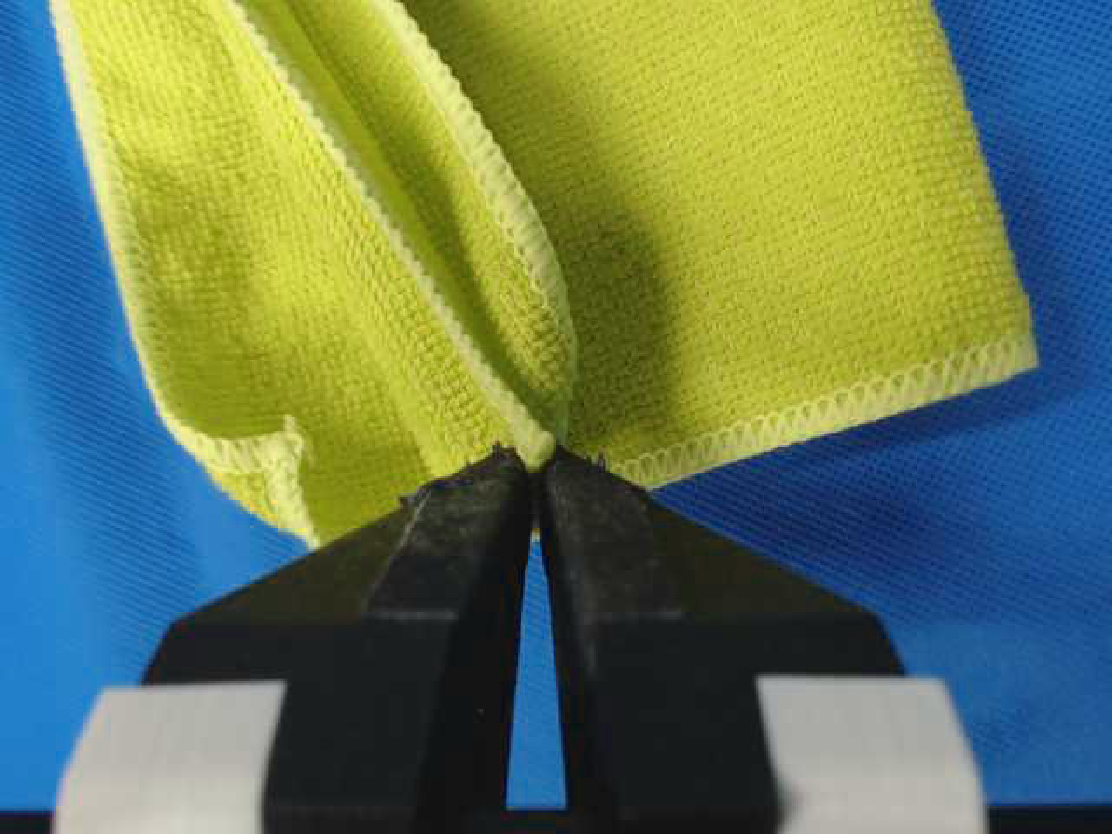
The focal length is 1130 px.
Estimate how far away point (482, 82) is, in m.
0.186
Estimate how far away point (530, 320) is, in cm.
16.8
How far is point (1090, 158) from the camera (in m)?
0.187
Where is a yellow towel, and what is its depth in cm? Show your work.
Pixel: (673, 238)
Endpoints: (120, 282), (975, 138)
Apparent span = sqrt((975 - 120)**2 + (282 - 138)**2) = 867 px
Actual span ~ 13.8 cm
Distance from the camera = focal length * actual span / apparent span = 1130 * 13.8 / 867 = 18.0 cm
